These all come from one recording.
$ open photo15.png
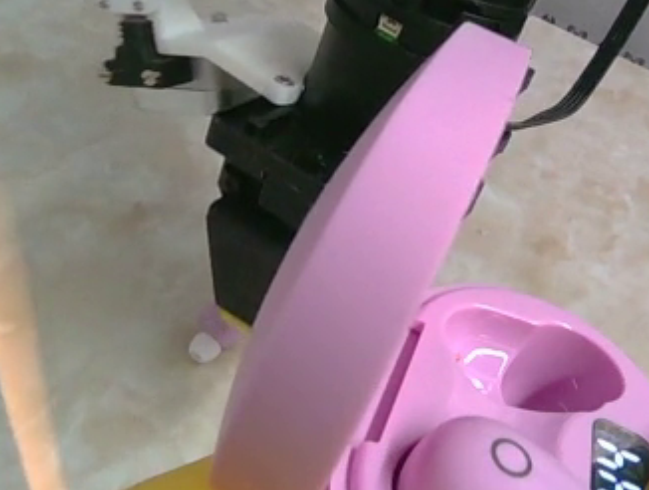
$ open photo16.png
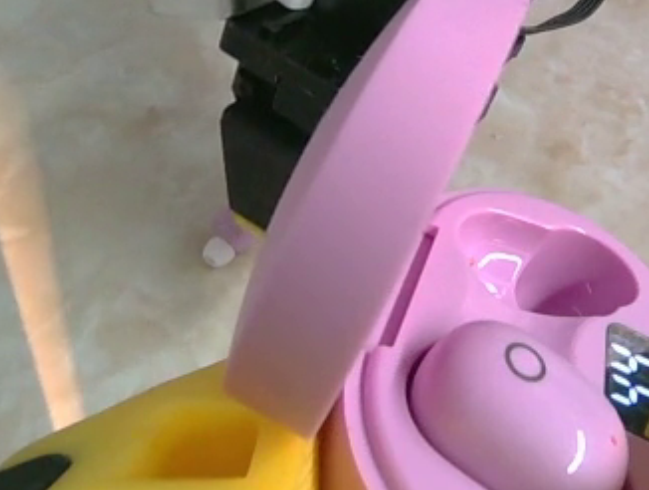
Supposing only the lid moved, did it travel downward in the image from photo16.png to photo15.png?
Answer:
yes
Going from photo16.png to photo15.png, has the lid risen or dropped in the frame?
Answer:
dropped
